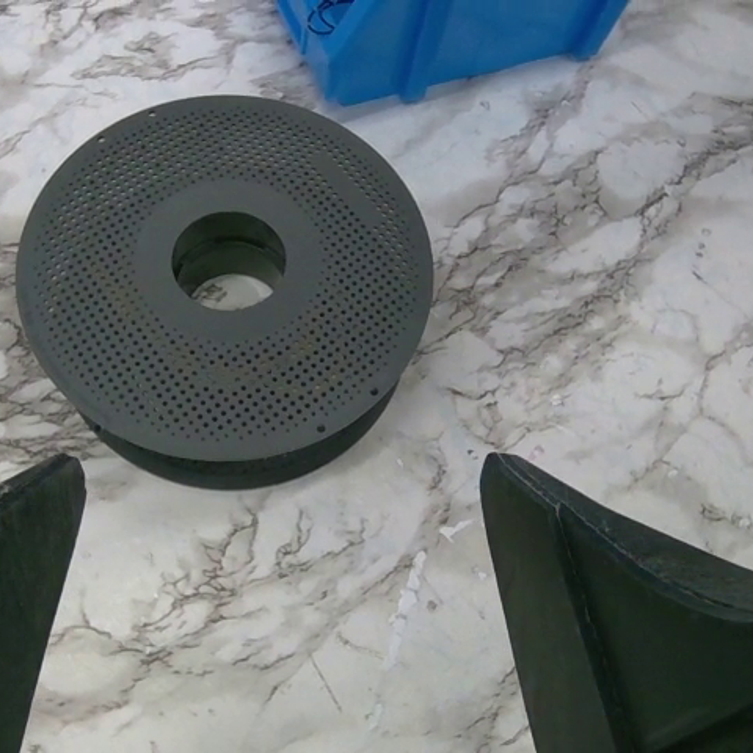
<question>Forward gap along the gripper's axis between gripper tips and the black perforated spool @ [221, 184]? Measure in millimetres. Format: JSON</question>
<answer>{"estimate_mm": 216}</answer>
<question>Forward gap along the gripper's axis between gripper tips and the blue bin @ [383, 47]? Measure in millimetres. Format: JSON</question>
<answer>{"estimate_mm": 336}</answer>
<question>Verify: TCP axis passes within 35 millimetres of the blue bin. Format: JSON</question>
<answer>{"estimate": false}</answer>
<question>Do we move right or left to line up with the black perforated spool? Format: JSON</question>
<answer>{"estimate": "left"}</answer>
